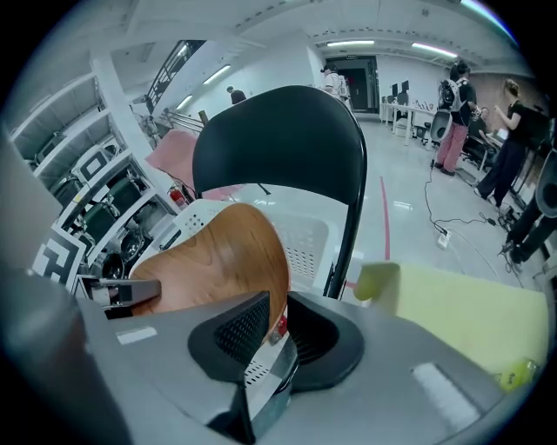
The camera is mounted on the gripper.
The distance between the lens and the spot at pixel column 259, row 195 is 143 centimetres.
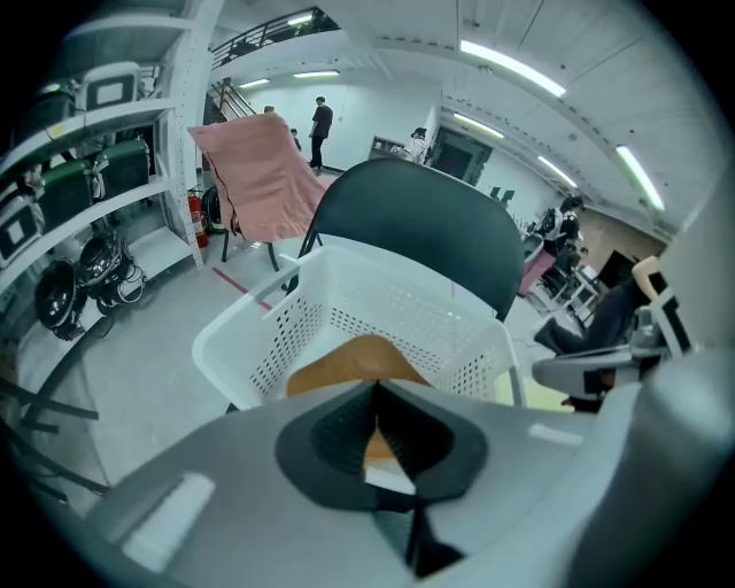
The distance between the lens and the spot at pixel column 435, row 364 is 36 centimetres.
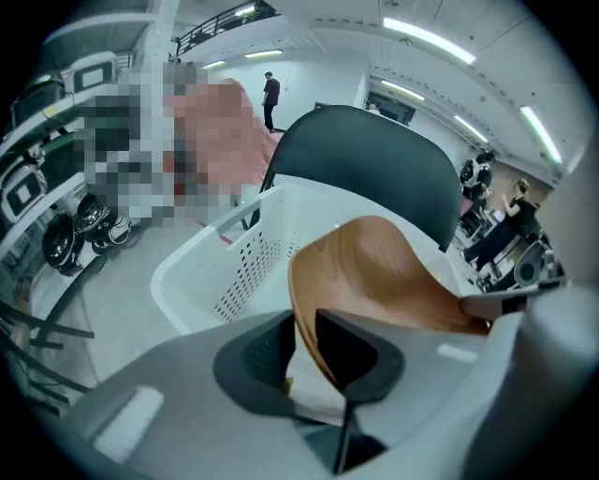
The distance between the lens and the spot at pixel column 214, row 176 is 76 centimetres.
